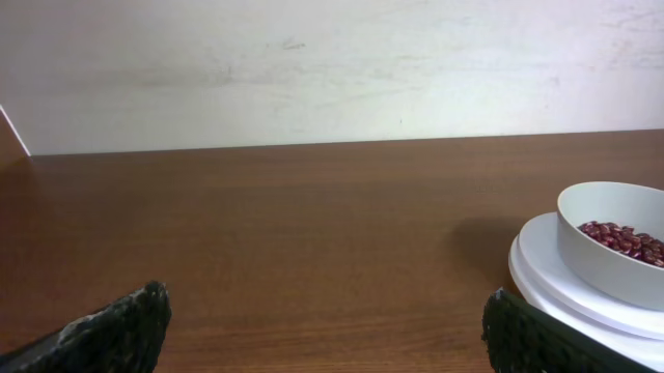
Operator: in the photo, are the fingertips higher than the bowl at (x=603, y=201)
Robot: nope
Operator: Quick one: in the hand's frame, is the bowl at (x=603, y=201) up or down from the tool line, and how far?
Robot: 2.9 inches down
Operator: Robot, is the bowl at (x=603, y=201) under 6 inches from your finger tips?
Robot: nope
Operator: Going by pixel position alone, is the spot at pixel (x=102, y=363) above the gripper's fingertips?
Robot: nope
